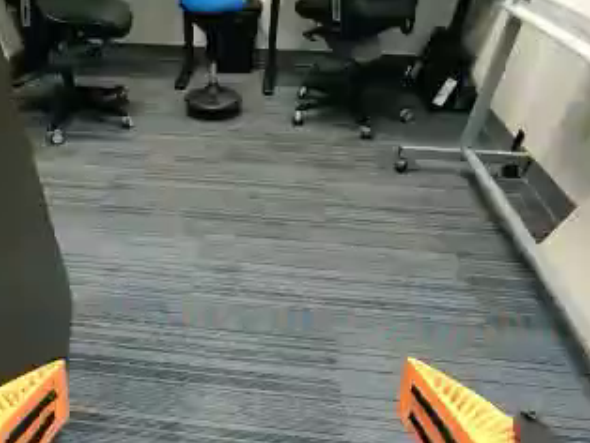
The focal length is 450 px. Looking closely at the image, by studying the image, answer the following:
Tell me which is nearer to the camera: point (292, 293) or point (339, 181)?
point (292, 293)

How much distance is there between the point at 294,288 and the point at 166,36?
250.5cm

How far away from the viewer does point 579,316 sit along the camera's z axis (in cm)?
135.9

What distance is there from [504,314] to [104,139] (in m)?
1.879

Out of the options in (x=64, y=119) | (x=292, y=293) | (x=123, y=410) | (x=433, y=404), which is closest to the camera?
(x=433, y=404)

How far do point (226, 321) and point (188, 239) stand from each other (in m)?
0.422

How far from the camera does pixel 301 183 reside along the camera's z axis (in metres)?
2.008

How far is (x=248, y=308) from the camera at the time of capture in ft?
4.447

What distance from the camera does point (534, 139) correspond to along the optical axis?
2182 millimetres

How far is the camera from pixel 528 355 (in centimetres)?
133.6

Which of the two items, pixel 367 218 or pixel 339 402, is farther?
pixel 367 218

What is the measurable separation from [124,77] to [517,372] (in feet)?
8.840

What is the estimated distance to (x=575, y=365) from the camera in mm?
1329

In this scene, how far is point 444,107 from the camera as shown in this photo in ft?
9.363

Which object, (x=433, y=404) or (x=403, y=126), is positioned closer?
(x=433, y=404)

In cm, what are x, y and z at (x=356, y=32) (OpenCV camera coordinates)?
(27.4, -90.8, 235.0)

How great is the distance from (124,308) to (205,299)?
252mm

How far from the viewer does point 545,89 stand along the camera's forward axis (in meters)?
2.158

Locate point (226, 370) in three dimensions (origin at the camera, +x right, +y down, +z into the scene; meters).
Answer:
(-0.185, 0.401, 1.156)

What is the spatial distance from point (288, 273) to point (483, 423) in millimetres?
1374

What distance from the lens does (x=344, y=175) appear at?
2099 millimetres

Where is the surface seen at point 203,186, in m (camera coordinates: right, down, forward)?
(-0.397, -0.152, 1.904)

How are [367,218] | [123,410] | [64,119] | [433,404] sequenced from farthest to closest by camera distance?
[64,119] > [367,218] > [123,410] > [433,404]
